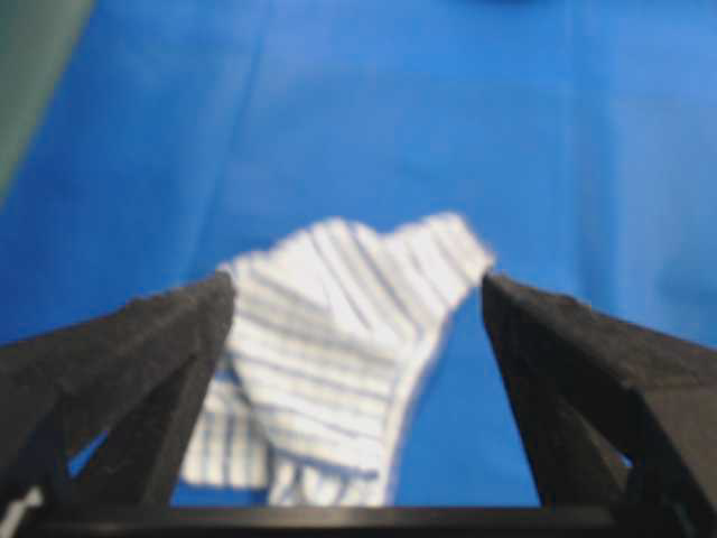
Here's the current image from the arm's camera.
the spot at pixel x=669, y=72 camera depth:
24.0 in
farther of the spot at pixel x=270, y=22 and the spot at pixel x=260, y=303:
the spot at pixel x=270, y=22
closest between the spot at pixel x=31, y=163 and the spot at pixel x=222, y=417:
the spot at pixel x=222, y=417
the towel located at x=337, y=359 camera distance:
18.1 in
the spot at pixel x=708, y=231 z-depth:
20.6 in
the towel located at x=337, y=359 to the spot at pixel x=708, y=231 straight line:
11.5 in
the spot at pixel x=639, y=219 camera distance:
20.8 in
